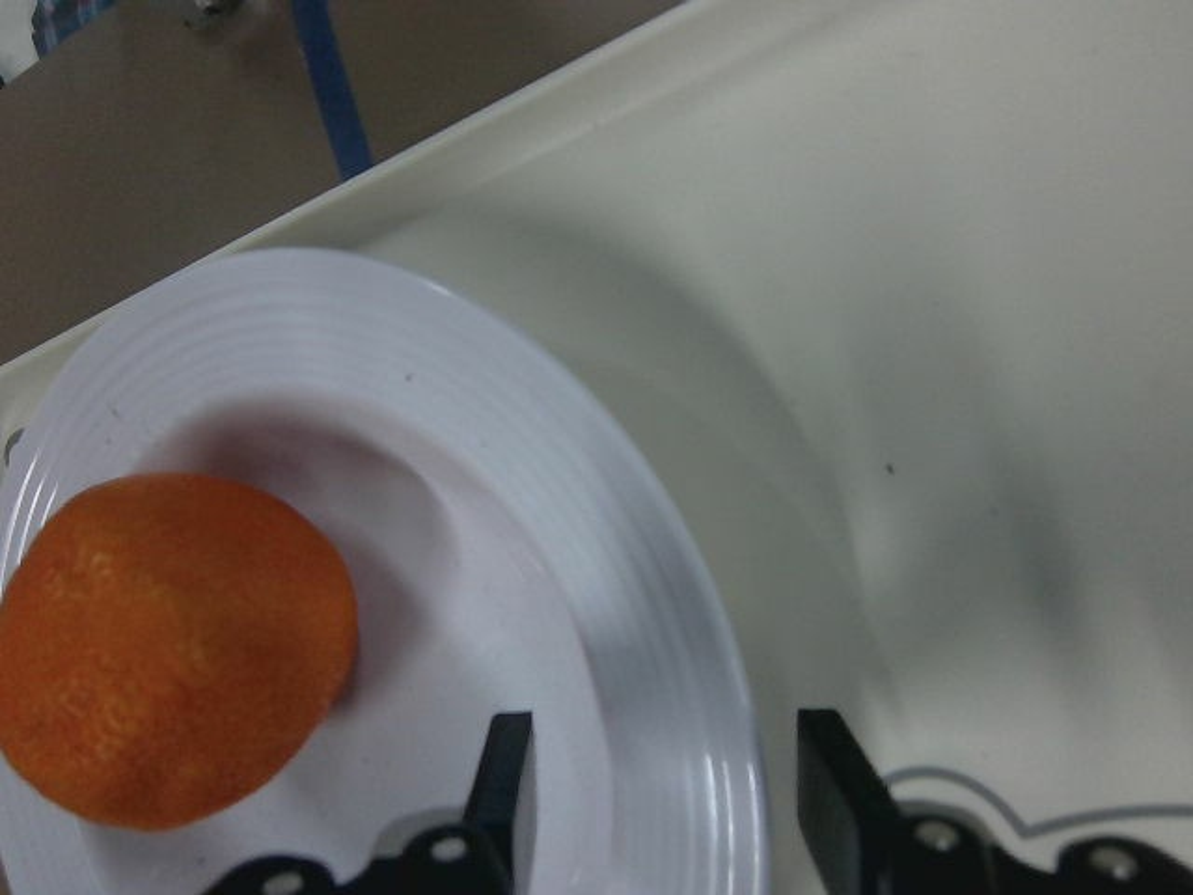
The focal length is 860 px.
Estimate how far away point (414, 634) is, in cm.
21.2
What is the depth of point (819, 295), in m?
0.17
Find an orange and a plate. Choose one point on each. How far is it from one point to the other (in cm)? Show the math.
Orange: at (179, 610), depth ~ 16.8 cm
Plate: at (345, 390), depth ~ 18.5 cm
Gap in the image plane ~ 5.2 cm
Depth gap = 18.5 - 16.8 = 1.7 cm
Total distance = sqrt(gap in the image plane**2 + depth gap**2) = sqrt(5.2**2 + 1.7**2) = 5.5 cm
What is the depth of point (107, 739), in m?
0.17
